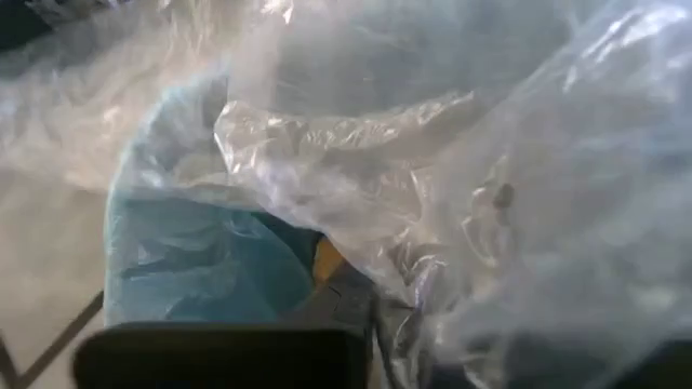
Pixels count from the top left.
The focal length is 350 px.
Q: For this image, determine the depth of the surface at (304, 196). Measure in centimetres. Answer in a sentence.
A: Judging by eye, the surface at (304, 196) is 11.3 centimetres from the camera.
Q: Less than 9 centimetres between the lens and the surface at (222, 187)? True or false?
A: False.
Q: What's the z-distance of the surface at (330, 360) from the camera in centimetres? Answer in a sentence.
A: The distance between the lens and the surface at (330, 360) is 3.5 centimetres.
